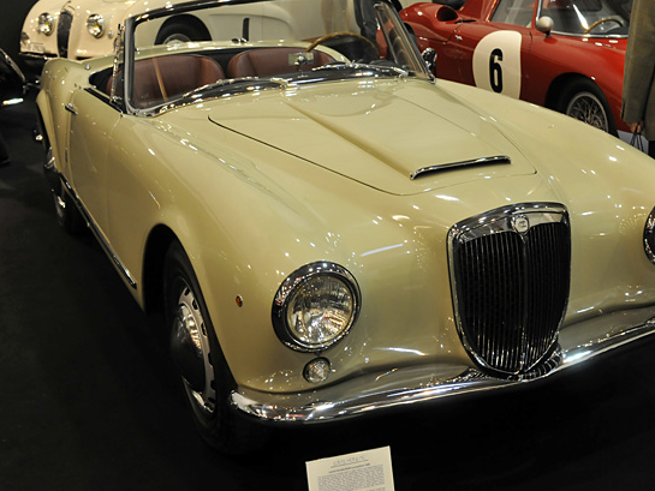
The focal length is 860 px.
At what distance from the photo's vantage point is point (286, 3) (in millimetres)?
3399

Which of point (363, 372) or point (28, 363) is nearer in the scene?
point (363, 372)

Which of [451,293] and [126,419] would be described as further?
[126,419]

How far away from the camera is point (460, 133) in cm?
275

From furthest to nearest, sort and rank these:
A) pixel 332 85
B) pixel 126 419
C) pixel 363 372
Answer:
pixel 332 85 → pixel 126 419 → pixel 363 372

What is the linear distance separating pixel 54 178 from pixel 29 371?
1571mm

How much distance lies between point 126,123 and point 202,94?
305 millimetres

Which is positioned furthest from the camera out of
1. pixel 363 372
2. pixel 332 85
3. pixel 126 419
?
pixel 332 85

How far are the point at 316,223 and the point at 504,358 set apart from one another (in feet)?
2.04

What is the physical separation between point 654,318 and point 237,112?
158 cm

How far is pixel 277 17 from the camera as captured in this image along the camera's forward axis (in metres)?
3.52

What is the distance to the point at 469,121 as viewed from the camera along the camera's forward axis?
289 cm

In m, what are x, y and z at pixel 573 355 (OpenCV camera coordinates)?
(0.68, 0.30, 2.35)

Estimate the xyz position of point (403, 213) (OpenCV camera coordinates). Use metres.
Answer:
(0.20, -0.09, 2.30)

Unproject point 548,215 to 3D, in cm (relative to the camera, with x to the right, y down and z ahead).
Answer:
(60, -8, 230)

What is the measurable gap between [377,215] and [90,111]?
5.58ft

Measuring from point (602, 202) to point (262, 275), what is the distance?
3.46 ft

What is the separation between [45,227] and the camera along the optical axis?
4.63 meters

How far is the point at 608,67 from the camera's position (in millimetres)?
4673

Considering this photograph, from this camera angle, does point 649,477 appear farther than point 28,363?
No

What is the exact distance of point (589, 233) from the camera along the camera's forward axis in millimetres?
2423

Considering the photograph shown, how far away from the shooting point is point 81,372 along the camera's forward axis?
3.14 metres

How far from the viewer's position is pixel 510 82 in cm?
539
